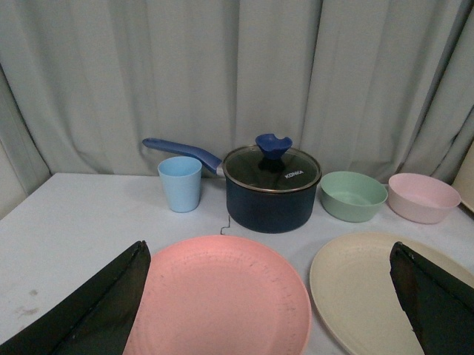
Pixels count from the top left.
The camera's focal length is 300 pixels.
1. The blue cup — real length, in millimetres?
102
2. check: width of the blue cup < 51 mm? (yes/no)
No.
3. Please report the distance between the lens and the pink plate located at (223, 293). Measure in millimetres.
390
